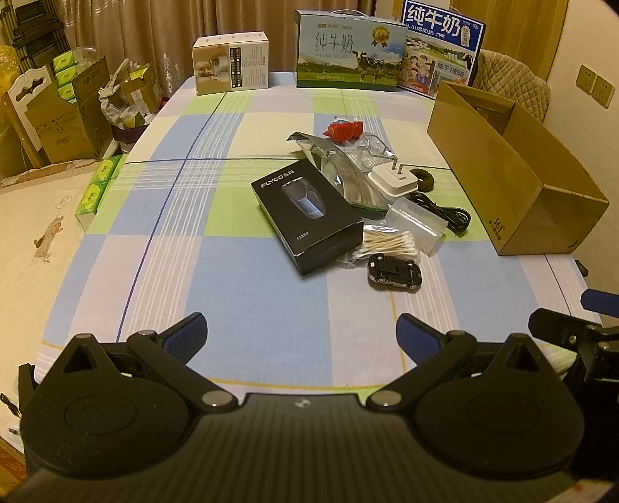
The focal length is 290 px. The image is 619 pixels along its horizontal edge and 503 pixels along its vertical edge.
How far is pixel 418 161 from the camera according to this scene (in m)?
0.471

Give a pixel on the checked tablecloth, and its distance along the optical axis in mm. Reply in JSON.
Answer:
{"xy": [163, 248], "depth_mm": 325}

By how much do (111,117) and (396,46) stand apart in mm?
1049

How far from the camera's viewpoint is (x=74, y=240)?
0.653 m

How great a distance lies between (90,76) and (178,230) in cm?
109.9

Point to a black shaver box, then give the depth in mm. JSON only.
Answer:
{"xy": [308, 217], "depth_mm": 297}

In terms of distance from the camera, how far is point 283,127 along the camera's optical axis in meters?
0.516

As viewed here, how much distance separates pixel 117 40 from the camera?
3.504ft

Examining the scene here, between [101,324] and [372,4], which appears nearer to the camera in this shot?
[101,324]

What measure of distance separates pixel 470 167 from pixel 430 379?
0.442m

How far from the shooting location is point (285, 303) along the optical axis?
0.948 feet

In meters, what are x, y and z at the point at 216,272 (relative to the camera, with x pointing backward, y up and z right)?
(-0.308, -0.029, -0.094)

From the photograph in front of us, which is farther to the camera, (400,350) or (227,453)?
(400,350)

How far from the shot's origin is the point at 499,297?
0.300m

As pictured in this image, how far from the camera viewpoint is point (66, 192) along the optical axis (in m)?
0.784

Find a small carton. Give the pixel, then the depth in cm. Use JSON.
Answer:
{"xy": [231, 64], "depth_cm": 56.8}

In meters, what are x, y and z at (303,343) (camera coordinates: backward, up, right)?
(-0.263, -0.092, 0.000)

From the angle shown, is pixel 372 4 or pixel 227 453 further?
pixel 372 4

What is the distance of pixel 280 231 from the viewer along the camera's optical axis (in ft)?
0.959

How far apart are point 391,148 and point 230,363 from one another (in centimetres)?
44.2
